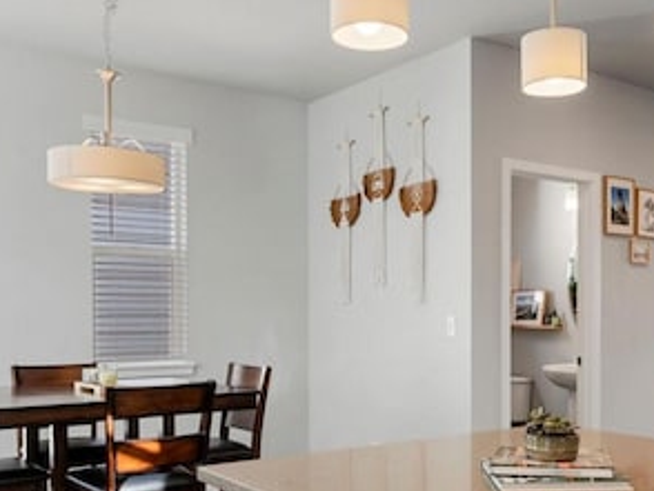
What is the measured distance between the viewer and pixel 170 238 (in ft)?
17.5

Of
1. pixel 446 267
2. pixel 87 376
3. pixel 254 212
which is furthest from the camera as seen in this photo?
pixel 254 212

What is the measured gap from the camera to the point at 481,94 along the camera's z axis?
4.40 meters

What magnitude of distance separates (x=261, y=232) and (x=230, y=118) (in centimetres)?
77

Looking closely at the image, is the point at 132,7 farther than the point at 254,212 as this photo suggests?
No

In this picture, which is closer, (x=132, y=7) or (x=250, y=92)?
(x=132, y=7)

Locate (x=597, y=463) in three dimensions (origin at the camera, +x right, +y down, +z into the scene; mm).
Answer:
(542, 437, 1533)

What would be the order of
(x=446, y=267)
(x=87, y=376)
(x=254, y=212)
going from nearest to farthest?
(x=87, y=376) → (x=446, y=267) → (x=254, y=212)

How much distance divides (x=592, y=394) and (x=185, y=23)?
3107mm

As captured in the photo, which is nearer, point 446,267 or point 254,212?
point 446,267

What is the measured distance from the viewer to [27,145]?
491 cm

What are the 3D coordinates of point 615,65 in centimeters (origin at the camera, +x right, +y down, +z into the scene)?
(171, -107, 470)

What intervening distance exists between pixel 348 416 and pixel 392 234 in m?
1.27

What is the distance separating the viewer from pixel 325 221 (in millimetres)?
5606

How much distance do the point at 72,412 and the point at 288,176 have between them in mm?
3009

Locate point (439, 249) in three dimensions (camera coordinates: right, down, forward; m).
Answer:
(0.64, 0.03, 4.51)

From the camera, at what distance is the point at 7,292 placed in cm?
477

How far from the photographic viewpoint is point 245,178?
18.4ft

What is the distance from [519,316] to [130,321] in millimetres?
3204

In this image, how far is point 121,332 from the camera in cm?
511

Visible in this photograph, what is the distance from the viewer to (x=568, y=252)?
6529mm

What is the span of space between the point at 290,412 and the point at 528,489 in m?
4.28

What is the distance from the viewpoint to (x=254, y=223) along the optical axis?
5.61 m
